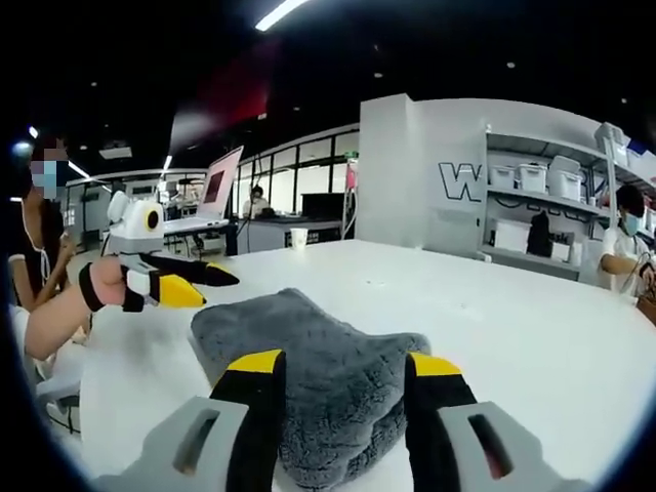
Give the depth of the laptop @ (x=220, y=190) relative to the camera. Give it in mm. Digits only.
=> 621
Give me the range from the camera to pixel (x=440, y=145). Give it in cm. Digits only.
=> 224.5
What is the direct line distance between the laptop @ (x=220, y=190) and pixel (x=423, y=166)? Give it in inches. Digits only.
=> 99.4
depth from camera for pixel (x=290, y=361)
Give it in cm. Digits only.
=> 15.9
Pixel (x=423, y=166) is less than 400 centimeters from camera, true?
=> Yes.
